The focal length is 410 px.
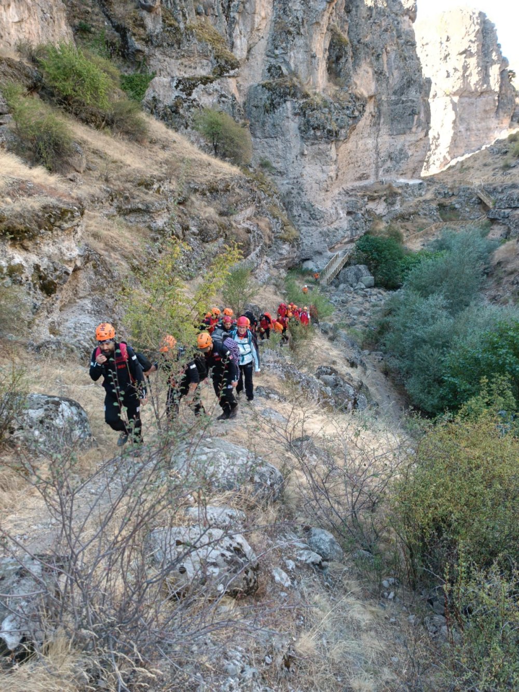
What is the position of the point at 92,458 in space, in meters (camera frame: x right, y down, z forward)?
(-1.81, 1.21, 4.45)

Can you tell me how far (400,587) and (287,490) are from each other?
1.50m

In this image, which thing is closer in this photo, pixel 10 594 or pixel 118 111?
pixel 10 594

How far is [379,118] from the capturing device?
31328mm

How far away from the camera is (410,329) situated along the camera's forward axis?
579 inches

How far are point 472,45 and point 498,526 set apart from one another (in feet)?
201

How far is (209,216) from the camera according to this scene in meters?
14.7

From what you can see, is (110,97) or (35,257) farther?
(110,97)

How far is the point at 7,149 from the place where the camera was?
1016cm

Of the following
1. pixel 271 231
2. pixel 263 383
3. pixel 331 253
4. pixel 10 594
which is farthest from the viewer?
pixel 331 253

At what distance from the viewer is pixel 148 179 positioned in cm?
1263

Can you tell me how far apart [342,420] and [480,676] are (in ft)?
16.5

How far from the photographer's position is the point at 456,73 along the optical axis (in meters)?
47.1

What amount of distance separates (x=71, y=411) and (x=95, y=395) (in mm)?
1632

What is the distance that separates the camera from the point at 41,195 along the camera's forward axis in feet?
27.5

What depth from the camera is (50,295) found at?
7.80m

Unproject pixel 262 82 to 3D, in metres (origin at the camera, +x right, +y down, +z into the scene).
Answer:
(0.20, -15.42, 24.03)

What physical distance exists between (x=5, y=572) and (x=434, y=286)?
1874cm

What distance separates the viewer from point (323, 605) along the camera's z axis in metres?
3.19

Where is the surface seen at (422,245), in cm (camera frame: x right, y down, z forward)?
(1171, -722, 2948)

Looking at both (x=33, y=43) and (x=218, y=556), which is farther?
(x=33, y=43)

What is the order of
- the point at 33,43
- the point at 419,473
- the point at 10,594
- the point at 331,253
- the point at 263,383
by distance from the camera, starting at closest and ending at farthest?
the point at 10,594 < the point at 419,473 < the point at 263,383 < the point at 33,43 < the point at 331,253

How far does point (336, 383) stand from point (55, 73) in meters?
12.7
